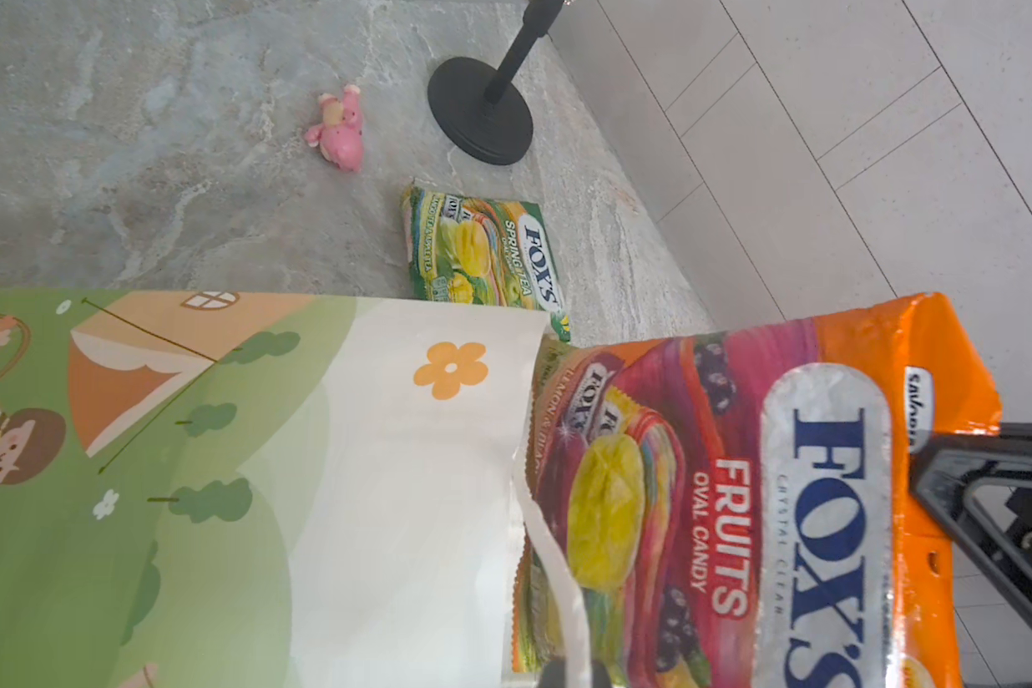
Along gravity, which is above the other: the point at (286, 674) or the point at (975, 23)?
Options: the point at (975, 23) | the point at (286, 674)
the point at (975, 23)
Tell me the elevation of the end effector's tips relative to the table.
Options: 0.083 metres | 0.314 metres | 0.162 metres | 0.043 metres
0.314 metres
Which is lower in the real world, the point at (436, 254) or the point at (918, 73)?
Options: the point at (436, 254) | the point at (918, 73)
the point at (436, 254)
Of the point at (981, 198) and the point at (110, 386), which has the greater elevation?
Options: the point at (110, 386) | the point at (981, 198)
the point at (981, 198)
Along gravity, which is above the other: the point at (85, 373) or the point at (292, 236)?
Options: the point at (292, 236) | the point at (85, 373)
the point at (85, 373)
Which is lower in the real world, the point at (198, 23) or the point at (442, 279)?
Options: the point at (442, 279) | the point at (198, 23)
the point at (198, 23)
